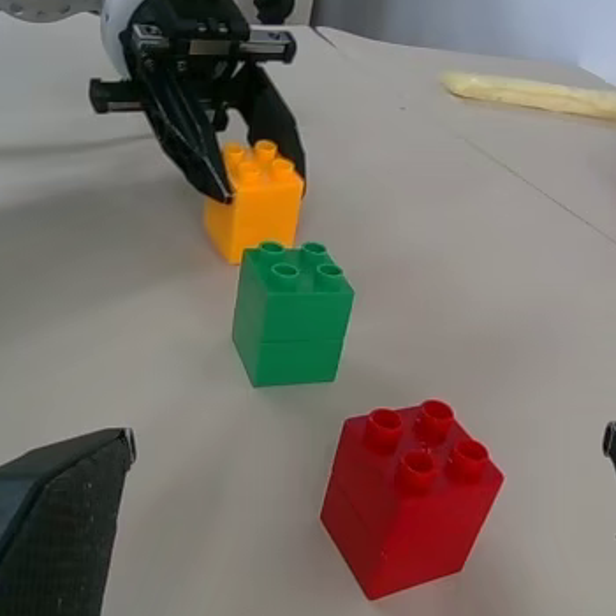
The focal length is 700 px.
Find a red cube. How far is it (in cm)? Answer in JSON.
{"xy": [412, 484], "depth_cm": 16.3}
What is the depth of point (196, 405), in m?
0.23
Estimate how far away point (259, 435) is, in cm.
22.5
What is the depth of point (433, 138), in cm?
52.2
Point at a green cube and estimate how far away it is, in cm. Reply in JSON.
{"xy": [294, 294], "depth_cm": 22.5}
